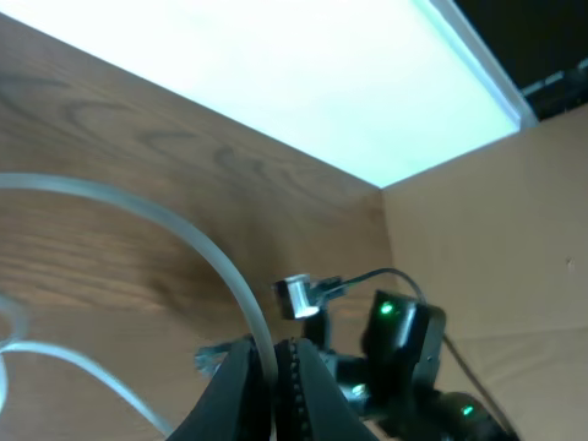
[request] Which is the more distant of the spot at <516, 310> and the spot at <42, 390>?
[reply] spot at <516, 310>
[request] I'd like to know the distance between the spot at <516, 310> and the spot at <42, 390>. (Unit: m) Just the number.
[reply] 0.823
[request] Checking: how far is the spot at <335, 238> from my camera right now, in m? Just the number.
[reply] 0.864
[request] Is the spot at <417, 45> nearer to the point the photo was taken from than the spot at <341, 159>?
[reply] yes
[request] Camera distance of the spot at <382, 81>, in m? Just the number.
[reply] 0.682
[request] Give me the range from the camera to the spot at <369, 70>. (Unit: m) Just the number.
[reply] 0.652
